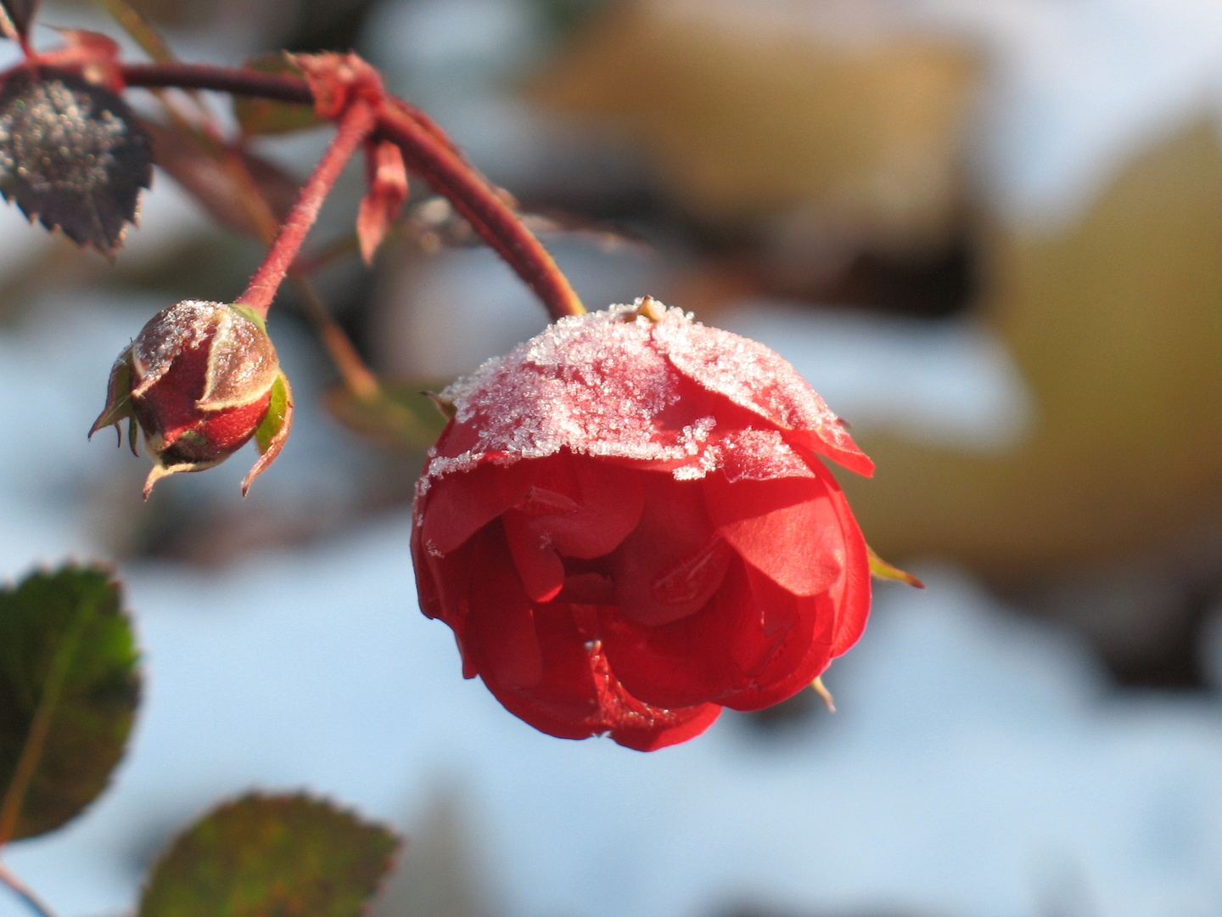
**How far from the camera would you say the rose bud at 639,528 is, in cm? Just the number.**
11.0

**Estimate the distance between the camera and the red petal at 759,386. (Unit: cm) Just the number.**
11.3

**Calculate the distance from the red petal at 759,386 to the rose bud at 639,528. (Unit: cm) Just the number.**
1.5

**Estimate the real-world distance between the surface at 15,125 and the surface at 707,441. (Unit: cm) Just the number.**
6.7

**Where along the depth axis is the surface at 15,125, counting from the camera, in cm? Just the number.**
12.5

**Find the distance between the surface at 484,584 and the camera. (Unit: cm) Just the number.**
11.3

